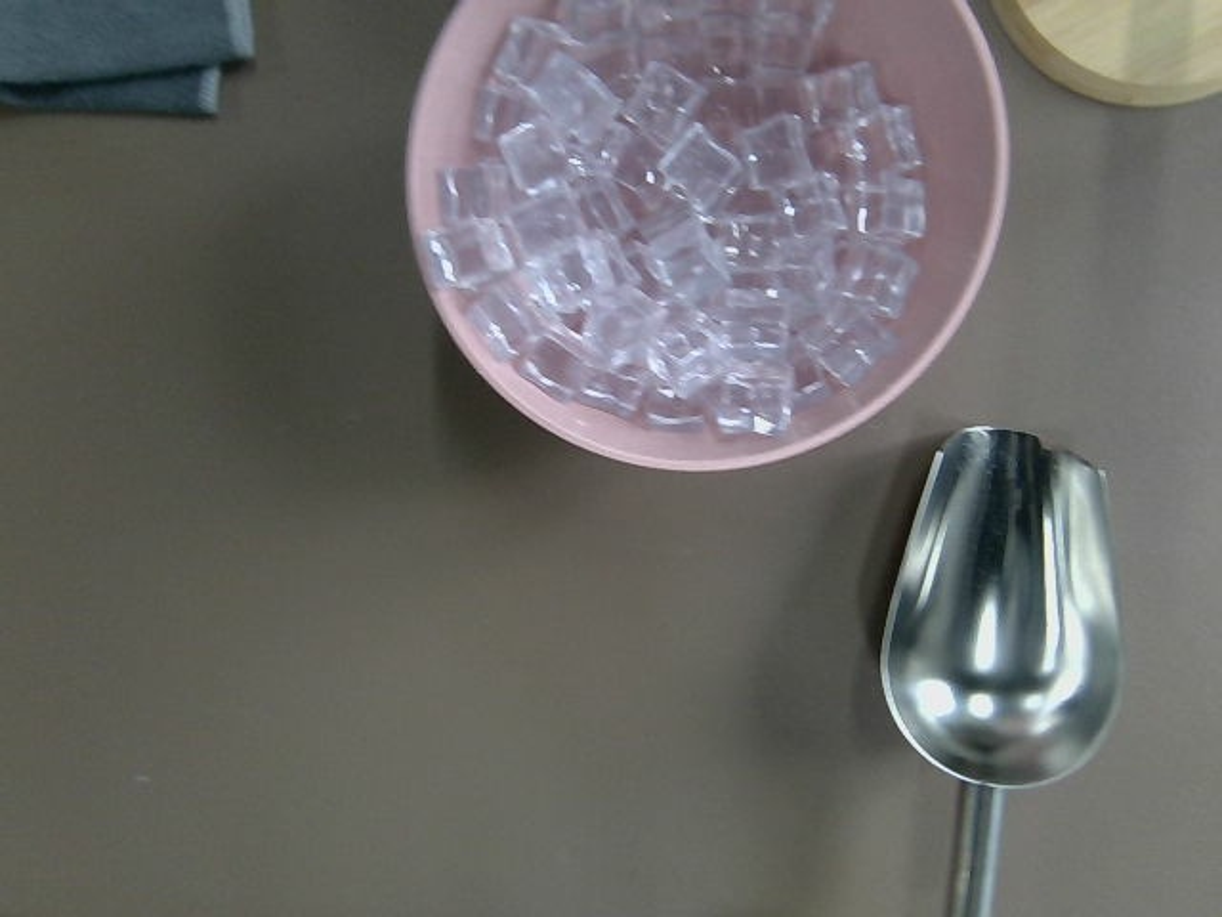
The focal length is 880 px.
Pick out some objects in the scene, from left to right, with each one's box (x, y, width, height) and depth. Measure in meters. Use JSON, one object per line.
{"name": "dark gray cloth", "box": [0, 0, 254, 115], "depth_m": 0.388}
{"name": "pink bowl", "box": [407, 0, 601, 470], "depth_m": 0.326}
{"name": "clear plastic ice cube", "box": [424, 220, 90, 70], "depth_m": 0.332}
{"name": "clear plastic ice cube", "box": [437, 160, 75, 64], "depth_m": 0.338}
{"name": "clear plastic ice cube", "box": [466, 283, 74, 78], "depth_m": 0.342}
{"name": "clear plastic ice cube", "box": [493, 17, 78, 67], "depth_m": 0.340}
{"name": "clear plastic ice cube", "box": [496, 118, 77, 75], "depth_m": 0.349}
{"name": "clear plastic ice cube", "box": [506, 187, 82, 75], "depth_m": 0.355}
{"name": "clear plastic ice cube", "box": [519, 329, 73, 72], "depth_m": 0.350}
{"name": "clear plastic ice cube", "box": [527, 52, 94, 91], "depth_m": 0.351}
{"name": "clear plastic ice cube", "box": [582, 288, 82, 79], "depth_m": 0.359}
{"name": "clear plastic ice cube", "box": [621, 59, 85, 86], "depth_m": 0.360}
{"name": "clear plastic ice cube", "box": [659, 124, 84, 90], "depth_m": 0.364}
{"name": "clear plastic ice cube", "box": [708, 359, 86, 77], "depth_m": 0.348}
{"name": "clear plastic ice cube", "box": [739, 115, 76, 78], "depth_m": 0.361}
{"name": "clear plastic ice cube", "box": [802, 61, 78, 63], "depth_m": 0.346}
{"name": "clear plastic ice cube", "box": [846, 174, 80, 67], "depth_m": 0.346}
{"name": "metal scoop", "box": [882, 428, 241, 489], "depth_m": 0.375}

